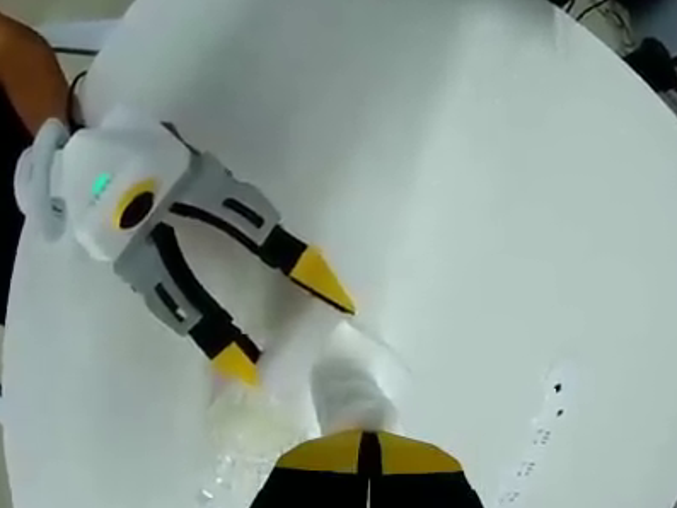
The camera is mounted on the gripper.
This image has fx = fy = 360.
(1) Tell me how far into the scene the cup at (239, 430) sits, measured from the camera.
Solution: Approximately 0.278 m.
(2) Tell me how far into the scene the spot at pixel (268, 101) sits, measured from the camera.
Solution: Approximately 0.293 m.
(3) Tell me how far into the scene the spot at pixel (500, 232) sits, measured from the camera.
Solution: Approximately 0.315 m.
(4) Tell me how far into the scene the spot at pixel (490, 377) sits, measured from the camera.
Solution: Approximately 0.309 m.
